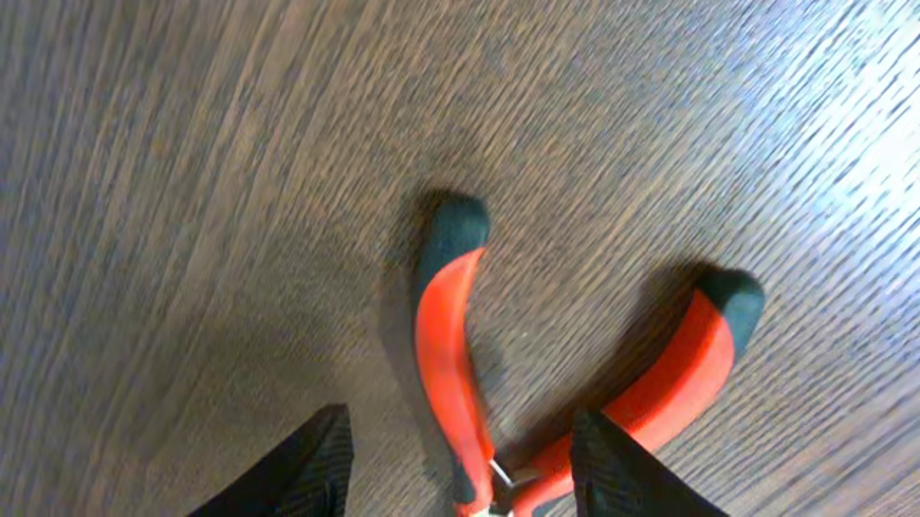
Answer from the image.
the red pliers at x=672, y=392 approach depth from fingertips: 11 mm
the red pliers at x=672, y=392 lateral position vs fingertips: right by 49 mm
